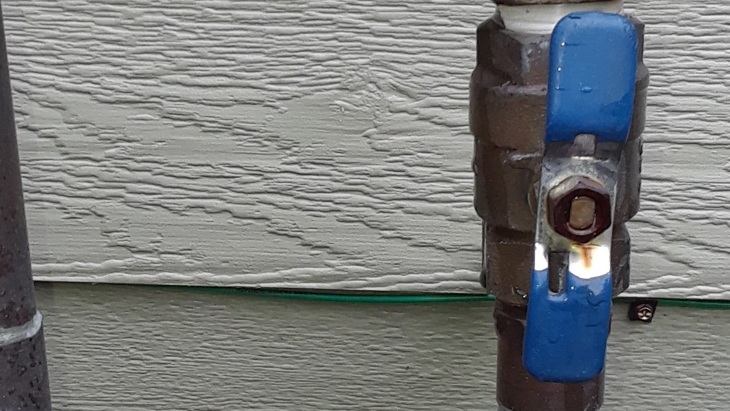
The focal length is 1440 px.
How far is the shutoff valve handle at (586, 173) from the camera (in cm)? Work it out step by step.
Edge pixels: (598, 13), (563, 380)
True span ≈ 9.4 cm
Apparent span = √((598 - 563)² + (380 - 13)²) = 369 px
Depth = focal length · true span / apparent span = 1440 · 9.4 / 369 = 36.7 cm
